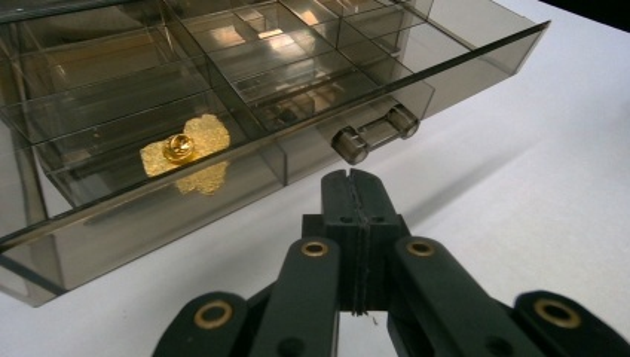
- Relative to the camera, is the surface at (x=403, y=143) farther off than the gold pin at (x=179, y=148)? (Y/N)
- Y
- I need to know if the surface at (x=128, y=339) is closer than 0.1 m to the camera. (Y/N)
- N
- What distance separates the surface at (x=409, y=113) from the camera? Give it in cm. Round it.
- 12 cm
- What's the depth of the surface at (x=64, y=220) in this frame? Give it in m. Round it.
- 0.07 m
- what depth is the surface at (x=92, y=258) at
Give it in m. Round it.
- 0.09 m
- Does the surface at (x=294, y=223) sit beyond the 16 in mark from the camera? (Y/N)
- N
